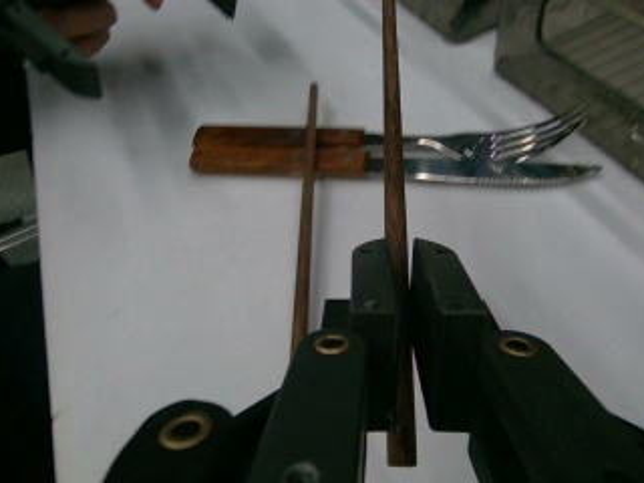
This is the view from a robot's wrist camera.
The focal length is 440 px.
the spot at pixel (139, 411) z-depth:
17cm
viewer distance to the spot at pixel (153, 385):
18cm
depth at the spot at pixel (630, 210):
18cm
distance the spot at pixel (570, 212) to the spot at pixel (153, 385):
19cm
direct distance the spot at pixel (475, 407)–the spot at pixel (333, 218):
15cm
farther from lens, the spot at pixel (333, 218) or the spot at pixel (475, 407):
The spot at pixel (333, 218)
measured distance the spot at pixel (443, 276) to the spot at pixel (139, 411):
14cm
